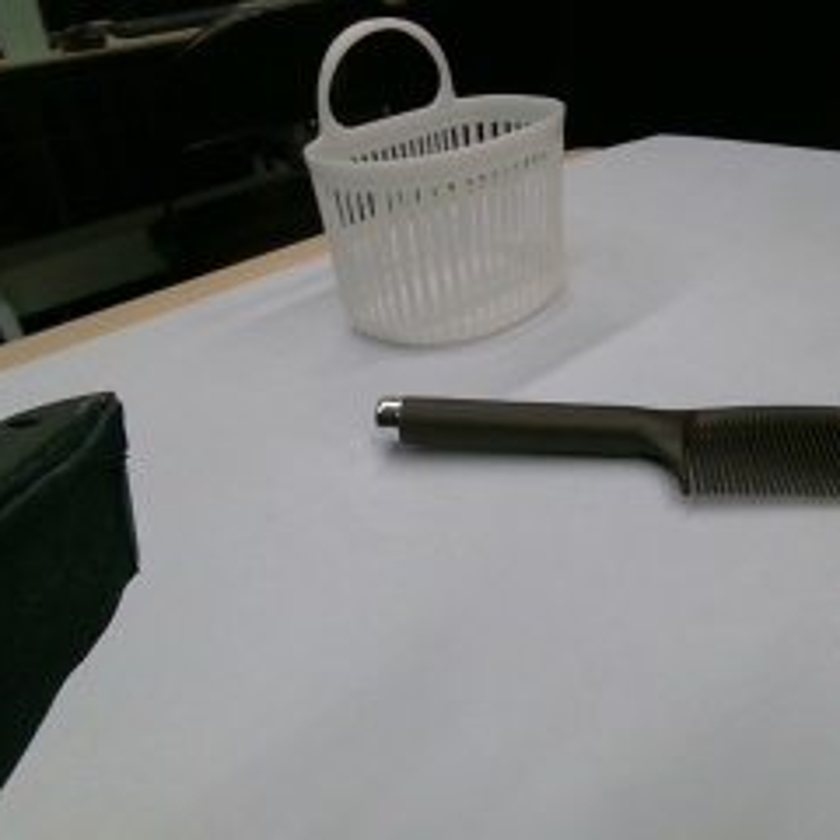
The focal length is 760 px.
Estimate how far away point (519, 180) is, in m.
0.351
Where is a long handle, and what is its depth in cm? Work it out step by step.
Position in the image: (435, 421)
Endpoints: (381, 401), (685, 450)
Apparent size = √((685 - 381)² + (450 - 401)²) = 308 px
Real size ≈ 11.5 cm
Depth = focal length × real size / apparent size = 760 × 11.5 / 308 = 28.4 cm
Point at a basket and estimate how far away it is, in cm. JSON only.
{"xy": [435, 176], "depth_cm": 32.8}
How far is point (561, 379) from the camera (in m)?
0.338
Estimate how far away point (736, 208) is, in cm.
51.1
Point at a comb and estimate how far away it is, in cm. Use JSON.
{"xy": [754, 449], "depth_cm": 26.9}
